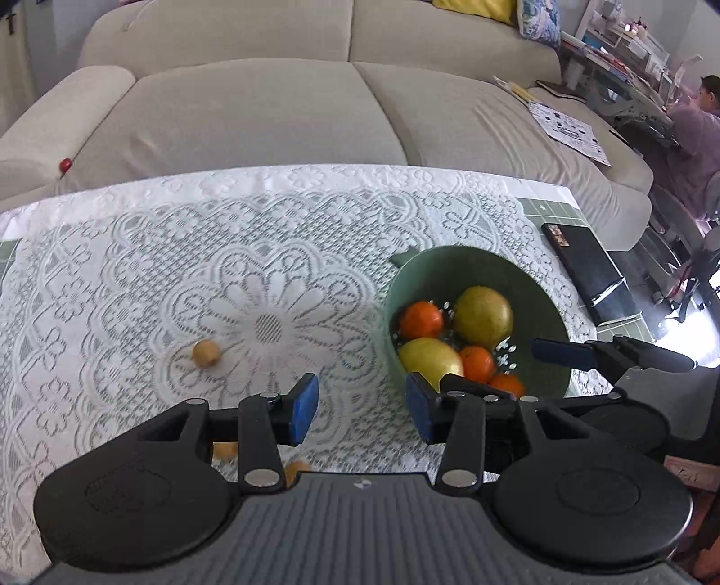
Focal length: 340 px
What's the camera depth reading for the point at (159,425)? Answer in a sentence.
Answer: Seen from the camera, the point at (159,425) lies at a depth of 7.7 centimetres.
Which is further off, the point at (454,367) or the point at (409,96)? Answer in a sentence.
Answer: Of the point at (454,367) and the point at (409,96), the one with the larger depth is the point at (409,96).
camera to the point at (239,359) distance pls
Answer in a sentence.
Answer: In this image, the depth of the point at (239,359) is roughly 31.4 centimetres.
